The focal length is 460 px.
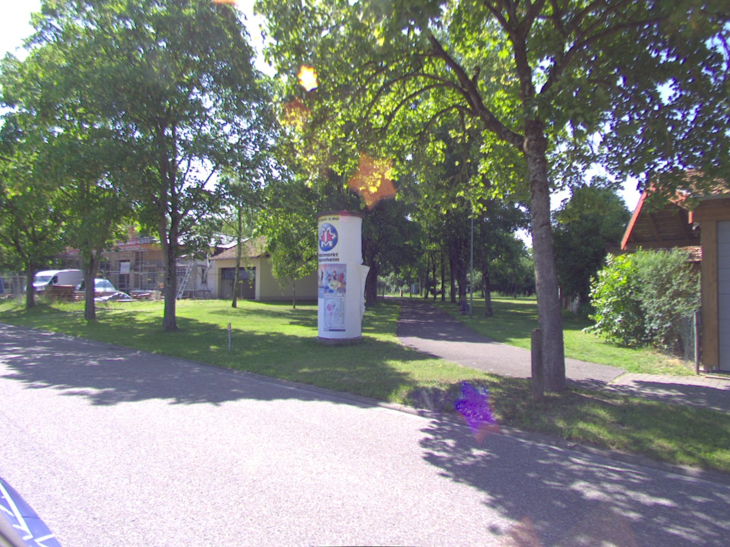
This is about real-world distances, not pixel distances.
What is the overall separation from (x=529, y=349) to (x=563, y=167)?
4.38 meters

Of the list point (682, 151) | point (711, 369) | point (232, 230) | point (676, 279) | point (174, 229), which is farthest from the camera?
point (232, 230)

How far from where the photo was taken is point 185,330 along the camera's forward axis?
613 inches

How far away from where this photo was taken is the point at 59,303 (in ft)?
84.0

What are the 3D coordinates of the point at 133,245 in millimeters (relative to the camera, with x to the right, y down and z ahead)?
(-20417, -2375, 40433)

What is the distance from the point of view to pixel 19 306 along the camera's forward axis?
2602 cm

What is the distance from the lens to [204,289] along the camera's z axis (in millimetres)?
38537

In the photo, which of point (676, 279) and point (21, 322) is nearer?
point (676, 279)

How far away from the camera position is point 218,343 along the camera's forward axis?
12385mm

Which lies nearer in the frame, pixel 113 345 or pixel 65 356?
pixel 65 356

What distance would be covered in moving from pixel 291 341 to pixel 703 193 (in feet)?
31.5

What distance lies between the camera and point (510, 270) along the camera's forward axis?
23.5m

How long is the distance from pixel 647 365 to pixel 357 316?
6.37m

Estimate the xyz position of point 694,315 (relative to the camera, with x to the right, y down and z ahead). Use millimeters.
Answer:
(6469, 795, 8886)

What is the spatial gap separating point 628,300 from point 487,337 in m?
4.17

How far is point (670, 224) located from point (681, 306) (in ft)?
14.8

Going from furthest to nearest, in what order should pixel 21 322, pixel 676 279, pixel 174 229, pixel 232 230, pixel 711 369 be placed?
pixel 232 230, pixel 21 322, pixel 174 229, pixel 676 279, pixel 711 369

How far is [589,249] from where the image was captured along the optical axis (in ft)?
67.6

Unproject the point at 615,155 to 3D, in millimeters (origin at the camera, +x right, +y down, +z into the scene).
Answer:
(4575, -2090, 8254)

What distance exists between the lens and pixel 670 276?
996 centimetres

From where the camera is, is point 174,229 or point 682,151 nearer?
point 682,151

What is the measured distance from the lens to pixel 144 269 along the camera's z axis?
139ft

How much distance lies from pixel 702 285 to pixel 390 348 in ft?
21.5
